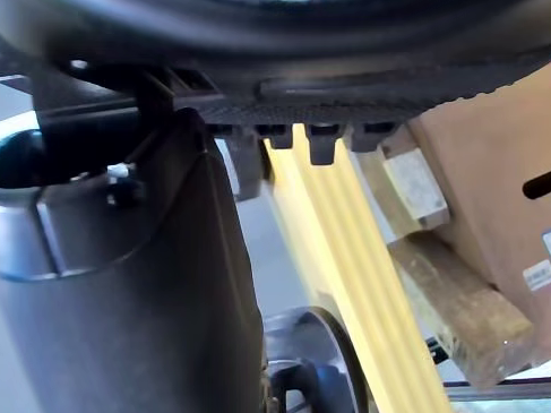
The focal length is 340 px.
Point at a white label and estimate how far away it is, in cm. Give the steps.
Position in the image: (411, 175)
Endpoints: (401, 155), (430, 214)
Apparent size = sqrt((430 - 401)**2 + (214 - 155)**2) = 66 px
Actual size ~ 9.0 cm
Distance = focal length * actual size / apparent size = 340 * 9.0 / 66 = 46.4 cm
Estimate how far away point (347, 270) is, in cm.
27.1
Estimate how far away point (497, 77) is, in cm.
6.1
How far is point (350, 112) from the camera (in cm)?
7.6
